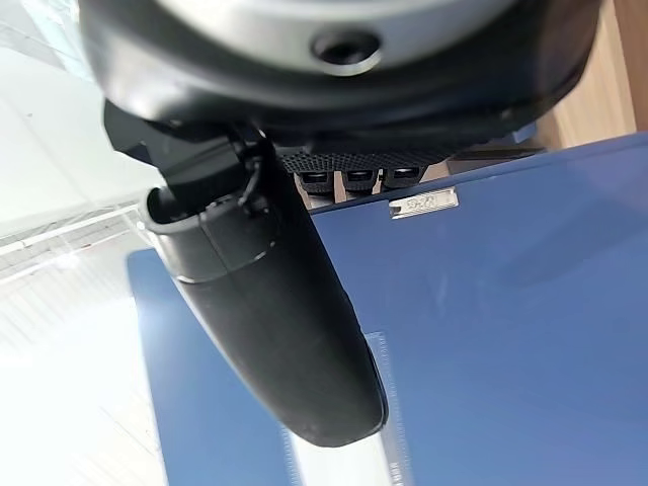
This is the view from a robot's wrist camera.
The distance from the camera to the surface at 237,292 comes out to 6.8 centimeters.
The surface at 251,244 appears at a camera distance of 6.4 centimeters.
Seen from the camera, the surface at 323,355 lies at a depth of 7.8 centimeters.
Relative to the camera, the surface at 398,161 sits at a depth of 7.4 centimeters.
The estimated depth of the surface at 113,122 from the camera is 5.9 centimeters.
